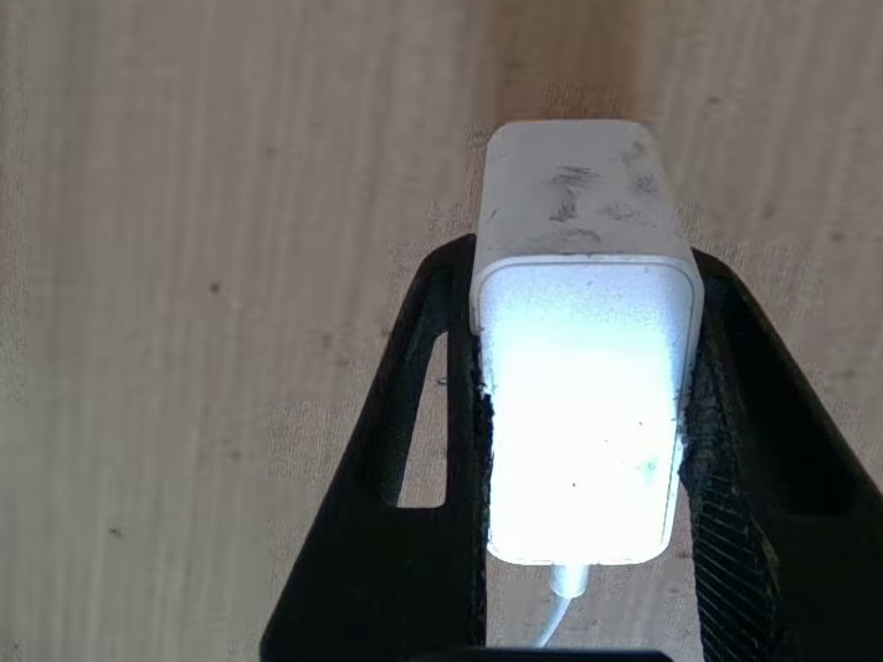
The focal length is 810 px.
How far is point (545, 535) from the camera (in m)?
0.109
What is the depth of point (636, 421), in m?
0.102
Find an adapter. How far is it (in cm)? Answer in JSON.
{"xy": [580, 378], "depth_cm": 10.0}
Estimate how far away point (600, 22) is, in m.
0.140
